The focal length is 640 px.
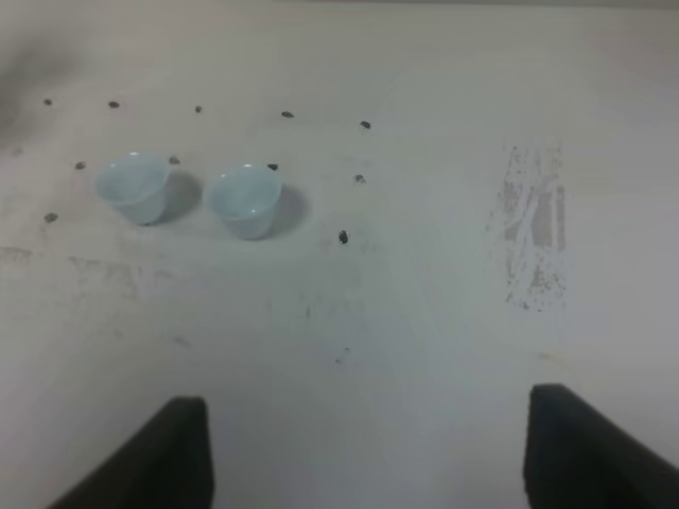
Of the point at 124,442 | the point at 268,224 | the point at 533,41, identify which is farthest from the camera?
the point at 533,41

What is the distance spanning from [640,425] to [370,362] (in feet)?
1.065

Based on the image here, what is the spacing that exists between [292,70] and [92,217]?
0.786 feet

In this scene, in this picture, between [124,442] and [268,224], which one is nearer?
[124,442]

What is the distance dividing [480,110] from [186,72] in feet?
0.938

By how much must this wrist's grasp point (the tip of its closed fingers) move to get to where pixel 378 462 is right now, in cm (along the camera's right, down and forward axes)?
(1.9, 9.0, 25.6)

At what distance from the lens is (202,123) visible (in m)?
0.585

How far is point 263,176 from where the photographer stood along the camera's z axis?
0.482 meters

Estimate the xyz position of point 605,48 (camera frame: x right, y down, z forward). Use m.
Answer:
(0.251, -0.198, 0.621)

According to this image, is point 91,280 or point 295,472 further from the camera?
point 91,280

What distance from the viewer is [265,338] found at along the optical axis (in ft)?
1.427

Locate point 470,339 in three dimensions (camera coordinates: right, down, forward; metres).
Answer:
(0.084, 0.055, 0.425)

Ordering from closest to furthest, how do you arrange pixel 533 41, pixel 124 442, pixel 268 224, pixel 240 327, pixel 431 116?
pixel 124 442 → pixel 240 327 → pixel 268 224 → pixel 431 116 → pixel 533 41

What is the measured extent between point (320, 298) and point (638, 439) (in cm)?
36.3

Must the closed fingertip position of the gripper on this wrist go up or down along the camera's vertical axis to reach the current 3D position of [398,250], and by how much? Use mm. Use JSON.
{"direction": "up", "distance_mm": 34}

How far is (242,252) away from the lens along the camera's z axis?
1.590 feet

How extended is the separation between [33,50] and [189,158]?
25.6cm

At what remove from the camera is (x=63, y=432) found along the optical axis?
1.312ft

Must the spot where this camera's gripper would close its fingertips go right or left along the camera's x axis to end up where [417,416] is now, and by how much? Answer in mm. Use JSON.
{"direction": "right", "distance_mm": 43}

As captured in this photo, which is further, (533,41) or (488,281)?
(533,41)

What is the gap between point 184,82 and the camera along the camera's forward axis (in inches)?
24.65

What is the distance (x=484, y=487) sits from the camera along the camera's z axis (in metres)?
0.364

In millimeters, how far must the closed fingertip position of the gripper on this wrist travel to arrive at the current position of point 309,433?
281

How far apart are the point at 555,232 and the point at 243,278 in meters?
0.232

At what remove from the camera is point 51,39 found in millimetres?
685

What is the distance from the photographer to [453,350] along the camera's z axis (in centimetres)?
42.0

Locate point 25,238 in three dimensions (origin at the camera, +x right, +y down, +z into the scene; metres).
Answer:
(-0.245, -0.014, 0.506)
